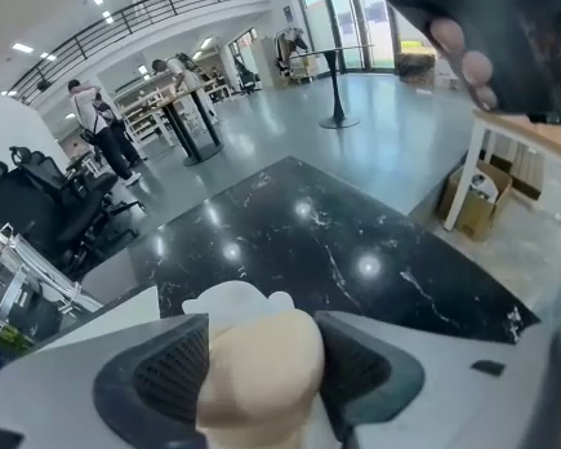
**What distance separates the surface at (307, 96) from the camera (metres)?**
3.132 m or so.

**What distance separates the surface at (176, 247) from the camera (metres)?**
0.262 m or so.

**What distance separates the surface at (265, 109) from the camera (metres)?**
3.175 m or so.

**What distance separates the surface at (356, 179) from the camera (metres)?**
1.235 m or so.

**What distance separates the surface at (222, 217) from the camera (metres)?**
0.282 m or so.

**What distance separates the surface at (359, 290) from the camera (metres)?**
0.167 m or so.

